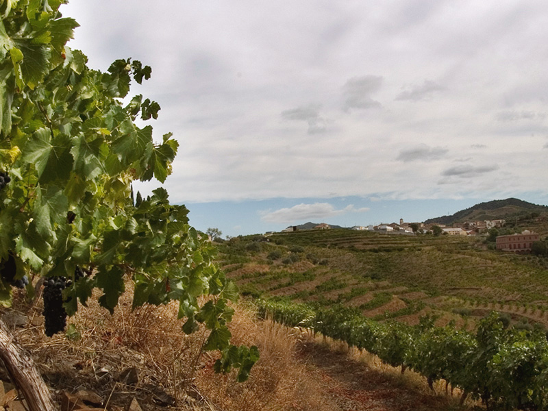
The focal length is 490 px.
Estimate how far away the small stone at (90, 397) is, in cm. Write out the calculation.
Edges: (78, 390), (101, 405)
Real size ~ 21.1 cm
Size in the image = sqrt((101 - 78)**2 + (405 - 390)**2) = 27 px
Distance = focal length * real size / size in the image = 490 * 21.1 / 27 = 382.9 cm
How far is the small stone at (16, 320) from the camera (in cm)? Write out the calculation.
Edges: (2, 319), (28, 319)
Real size ~ 26.2 cm
Size in the image = 28 - 2 = 26 px
Distance = focal length * real size / size in the image = 490 * 26.2 / 26 = 493.8 cm
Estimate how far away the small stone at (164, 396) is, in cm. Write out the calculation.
Edges: (152, 392), (173, 404)
Real size ~ 21.6 cm
Size in the image = sqrt((173 - 152)**2 + (404 - 392)**2) = 24 px
Distance = focal length * real size / size in the image = 490 * 21.6 / 24 = 441.0 cm
